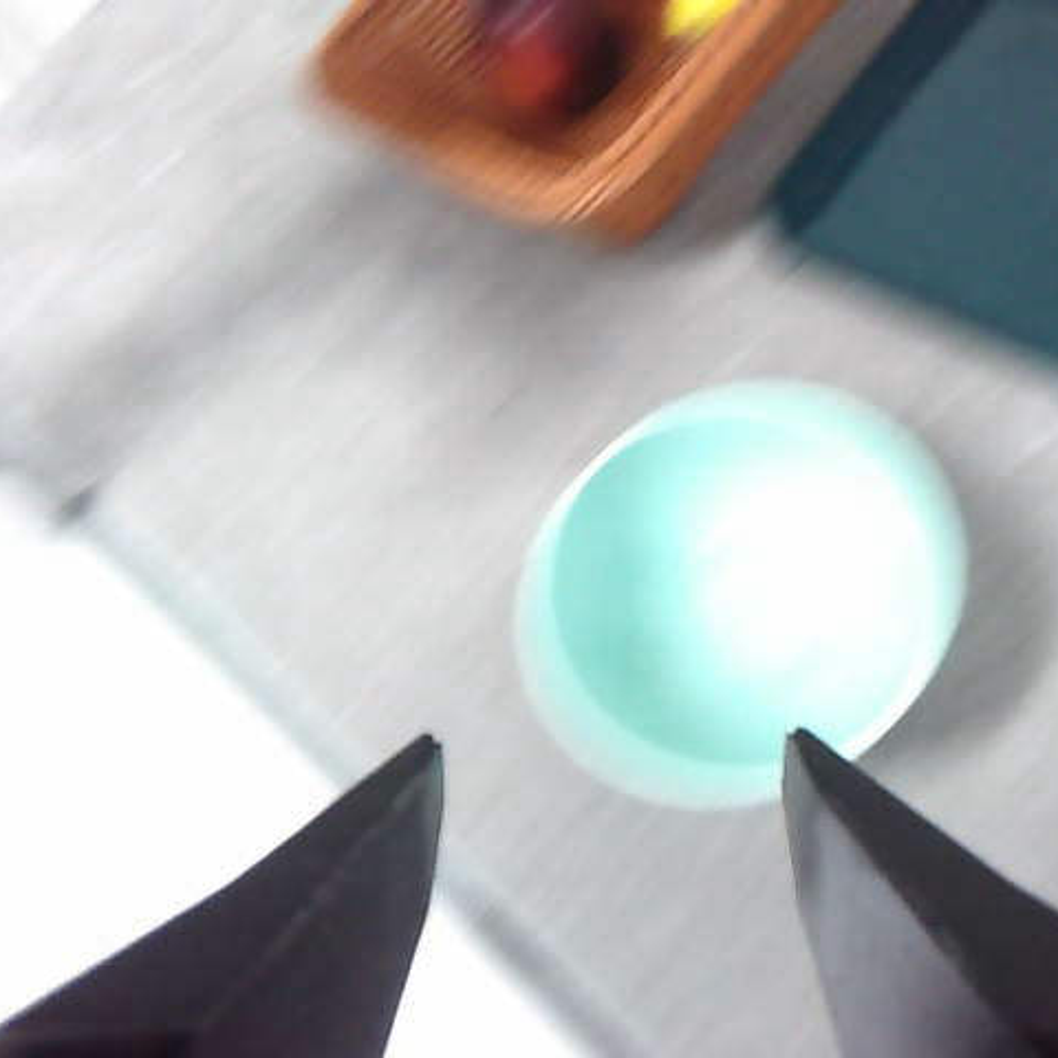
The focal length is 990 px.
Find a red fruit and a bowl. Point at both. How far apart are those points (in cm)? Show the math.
Red fruit: pixel (554, 54), depth ≈ 40.9 cm
Bowl: pixel (746, 578), depth ≈ 33.6 cm
Offset in the image plane ≈ 22.2 cm
Depth offset = 40.9 − 33.6 = 7.3 cm
Distance = √(offset in the image plane² + depth offset²) = √(22.2² + 7.3²) = 23.4 cm
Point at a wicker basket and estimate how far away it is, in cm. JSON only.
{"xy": [397, 60], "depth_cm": 45.8}
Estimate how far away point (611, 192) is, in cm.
35.1
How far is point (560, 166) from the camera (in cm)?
43.6
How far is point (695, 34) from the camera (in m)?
0.387
